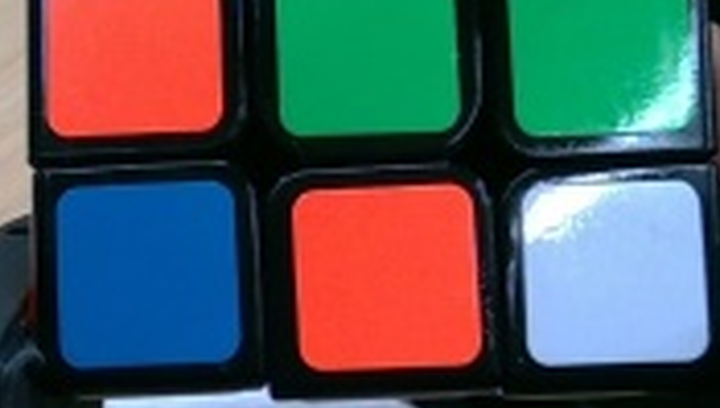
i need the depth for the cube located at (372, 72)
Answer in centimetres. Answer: 7.5 centimetres
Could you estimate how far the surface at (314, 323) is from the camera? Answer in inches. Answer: 2.9 inches
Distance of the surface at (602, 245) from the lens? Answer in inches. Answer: 3.0 inches
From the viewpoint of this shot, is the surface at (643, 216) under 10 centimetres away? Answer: yes
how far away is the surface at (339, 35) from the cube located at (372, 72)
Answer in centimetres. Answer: 0.4 centimetres
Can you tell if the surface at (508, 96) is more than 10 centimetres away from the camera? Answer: no
